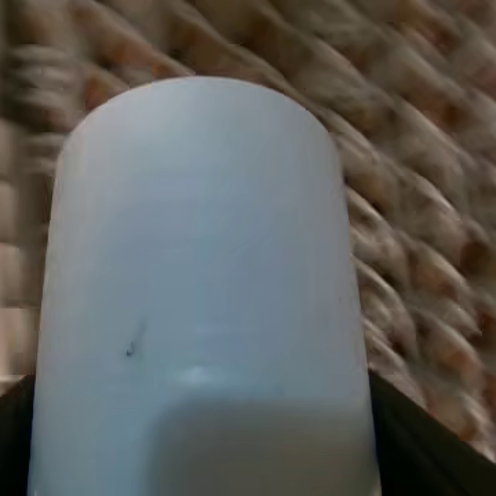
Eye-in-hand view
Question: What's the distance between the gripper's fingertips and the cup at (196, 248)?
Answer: about 0.040 m

